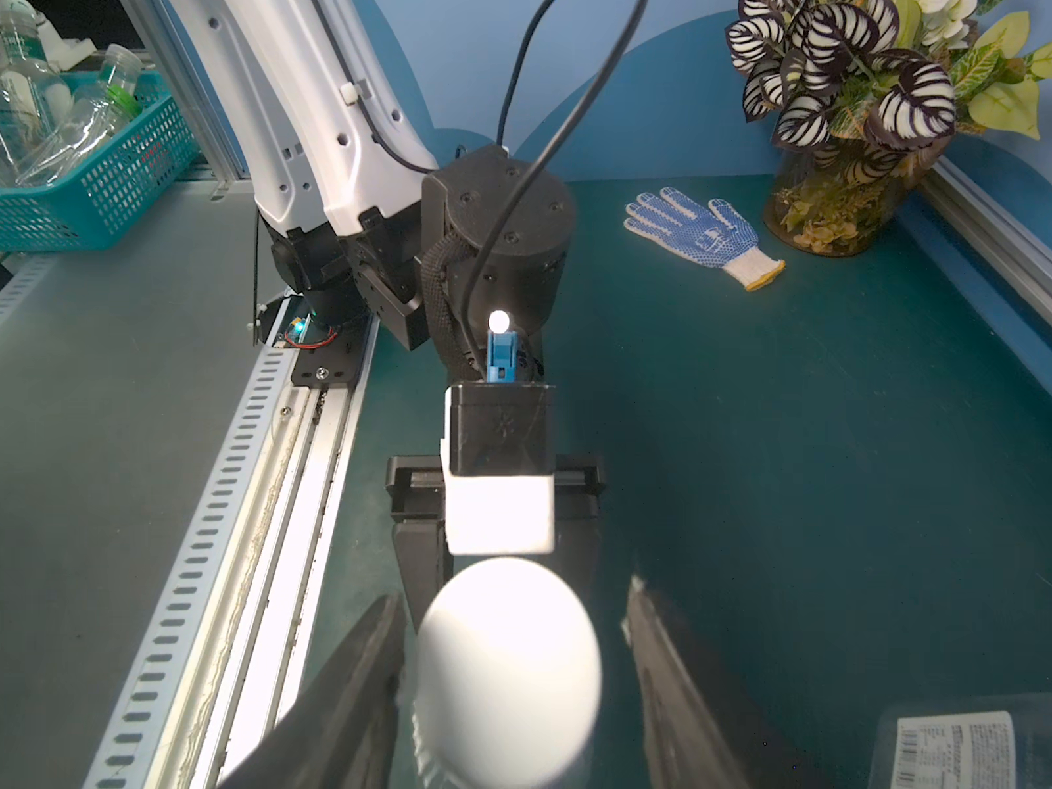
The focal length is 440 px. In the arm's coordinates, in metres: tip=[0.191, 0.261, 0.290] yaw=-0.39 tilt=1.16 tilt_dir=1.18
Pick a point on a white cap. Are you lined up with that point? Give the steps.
White cap: pixel (510, 668)
Going straight down, the gripper lands at: (533, 625)
Error right in the picture: about -0.005 m
Error up in the picture: about -0.009 m
Picture right, in the arm's axes = (cos(yaw), sin(yaw)) = (cos(-0.39), sin(-0.39)) = (0.925, -0.380)
Picture up, in the arm's axes = (-sin(yaw), cos(yaw)) = (0.380, 0.925)
Move = error right * picture right + error up * picture up = -0.005 * (0.925, -0.380) + (-0.009) * (0.380, 0.925) = (-0.008, -0.006) m
Goal = tip + move = (0.191, 0.261) + (-0.008, -0.006) = (0.183, 0.255) m
Distance to move = sqrt((-0.008)^2 + (-0.006)^2) = 0.010 m
Lined up (within 0.02 m)? 0.010 < 0.02, so yes
